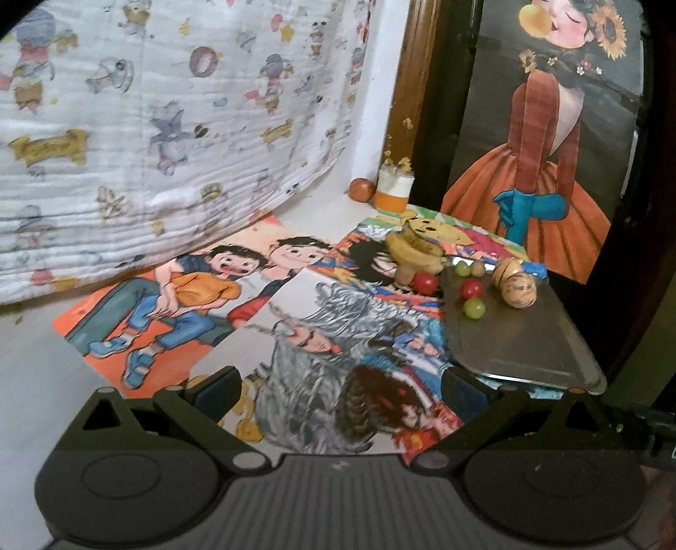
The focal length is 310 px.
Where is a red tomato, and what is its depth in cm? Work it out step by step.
Pixel: (426, 283)
Endpoints: (412, 280), (438, 287)
Size in pixels = sqrt((438 - 412)^2 + (287 - 280)^2) = 27 px
Real size ≈ 3.5 cm
Depth = focal length * real size / size in pixels = 310 * 3.5 / 27 = 40.2 cm
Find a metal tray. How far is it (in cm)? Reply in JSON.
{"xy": [536, 344], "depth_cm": 33.0}
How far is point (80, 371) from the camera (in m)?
0.174
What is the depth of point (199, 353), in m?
0.228
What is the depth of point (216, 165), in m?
0.316
